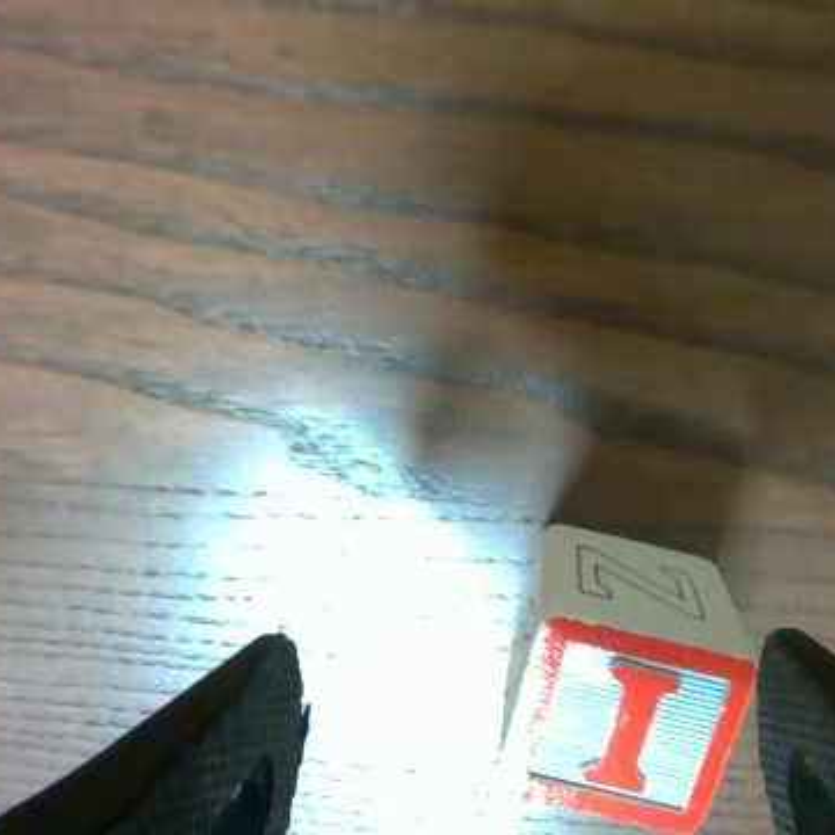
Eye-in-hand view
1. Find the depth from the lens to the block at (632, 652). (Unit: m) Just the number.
0.097
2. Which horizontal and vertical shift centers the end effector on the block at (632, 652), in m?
0.015 to the right, then 0.003 up
